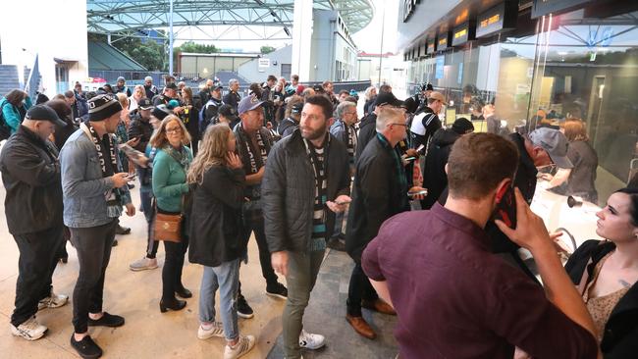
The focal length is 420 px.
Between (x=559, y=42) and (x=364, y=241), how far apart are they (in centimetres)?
341

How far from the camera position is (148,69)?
59344 millimetres

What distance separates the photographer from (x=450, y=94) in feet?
35.7

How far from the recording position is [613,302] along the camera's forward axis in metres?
1.74

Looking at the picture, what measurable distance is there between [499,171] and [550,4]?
3983 mm

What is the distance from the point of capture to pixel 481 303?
1229mm

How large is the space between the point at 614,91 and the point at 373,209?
2.54 meters

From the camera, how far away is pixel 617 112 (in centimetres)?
373

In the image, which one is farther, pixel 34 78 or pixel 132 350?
pixel 34 78

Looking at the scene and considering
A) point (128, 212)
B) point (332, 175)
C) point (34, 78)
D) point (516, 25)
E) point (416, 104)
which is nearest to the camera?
point (332, 175)

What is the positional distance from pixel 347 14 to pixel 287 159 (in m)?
66.2

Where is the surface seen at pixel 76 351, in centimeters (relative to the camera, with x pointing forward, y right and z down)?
(342, -200, 142)

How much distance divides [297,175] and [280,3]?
5539 cm

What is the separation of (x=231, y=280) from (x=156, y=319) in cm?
119

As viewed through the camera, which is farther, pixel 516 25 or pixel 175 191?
pixel 516 25

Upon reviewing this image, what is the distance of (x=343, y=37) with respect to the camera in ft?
137

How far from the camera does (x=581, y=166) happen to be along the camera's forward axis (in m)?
4.06

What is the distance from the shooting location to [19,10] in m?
19.0

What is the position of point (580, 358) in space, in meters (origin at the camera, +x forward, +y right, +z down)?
(1.18, 0.75, 0.51)

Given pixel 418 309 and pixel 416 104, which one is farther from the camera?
pixel 416 104

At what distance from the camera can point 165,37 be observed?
2724 inches

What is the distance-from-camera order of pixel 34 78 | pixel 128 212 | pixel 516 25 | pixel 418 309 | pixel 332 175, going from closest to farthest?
pixel 418 309, pixel 332 175, pixel 128 212, pixel 516 25, pixel 34 78

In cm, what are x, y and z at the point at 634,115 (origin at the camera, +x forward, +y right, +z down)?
(347, 263, -54)
